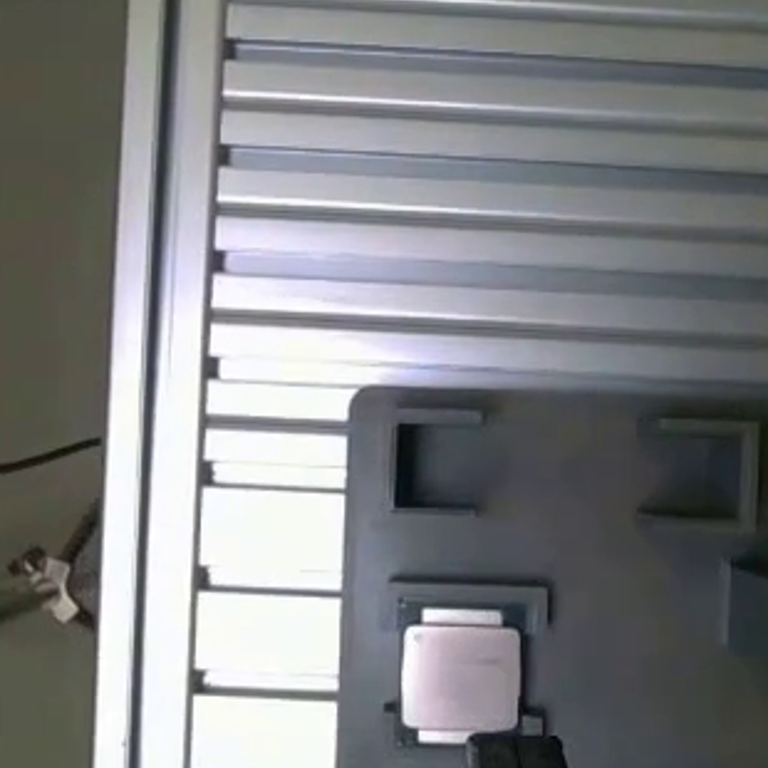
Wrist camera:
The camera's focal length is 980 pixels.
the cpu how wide About 0.04 metres
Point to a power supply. Not in this picture
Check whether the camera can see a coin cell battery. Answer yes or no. No
